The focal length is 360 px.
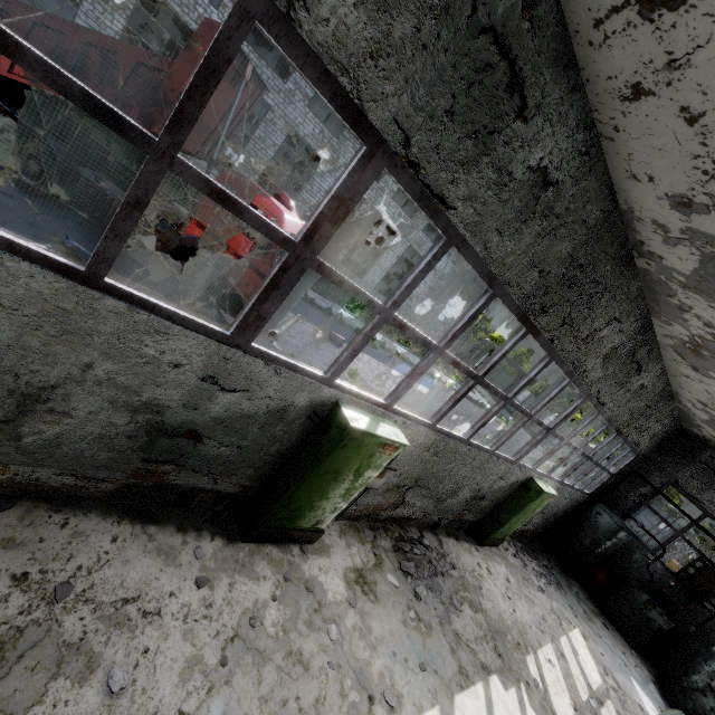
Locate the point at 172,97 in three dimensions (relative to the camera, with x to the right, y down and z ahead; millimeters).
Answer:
(-4018, -5645, 7770)

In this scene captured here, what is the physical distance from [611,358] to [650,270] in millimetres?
2473

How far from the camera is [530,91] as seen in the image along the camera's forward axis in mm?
3441

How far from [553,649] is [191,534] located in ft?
30.5

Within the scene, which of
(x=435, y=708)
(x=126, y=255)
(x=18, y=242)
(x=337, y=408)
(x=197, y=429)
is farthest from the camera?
(x=126, y=255)

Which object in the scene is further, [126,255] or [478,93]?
[126,255]

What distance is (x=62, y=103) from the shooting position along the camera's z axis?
30.6ft

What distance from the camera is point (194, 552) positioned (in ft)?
15.1

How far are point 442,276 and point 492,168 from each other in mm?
33524

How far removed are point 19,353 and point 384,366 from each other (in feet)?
58.4

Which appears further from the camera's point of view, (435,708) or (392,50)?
(435,708)

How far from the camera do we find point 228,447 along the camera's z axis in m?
4.64

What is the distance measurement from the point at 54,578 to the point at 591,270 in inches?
304

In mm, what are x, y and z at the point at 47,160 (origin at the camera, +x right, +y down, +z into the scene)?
(-7317, -4654, 8438)

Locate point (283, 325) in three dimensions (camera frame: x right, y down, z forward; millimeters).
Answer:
(-2700, -1157, 12992)

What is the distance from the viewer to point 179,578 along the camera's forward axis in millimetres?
4250

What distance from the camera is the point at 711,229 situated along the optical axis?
403 cm

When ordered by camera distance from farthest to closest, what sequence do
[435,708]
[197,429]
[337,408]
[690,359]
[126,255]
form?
[126,255]
[690,359]
[435,708]
[337,408]
[197,429]

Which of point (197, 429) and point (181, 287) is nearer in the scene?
point (197, 429)

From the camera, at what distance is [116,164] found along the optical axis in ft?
31.7

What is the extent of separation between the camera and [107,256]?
2.89 metres

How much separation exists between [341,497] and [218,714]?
2.71m

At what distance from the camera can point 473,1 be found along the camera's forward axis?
111 inches
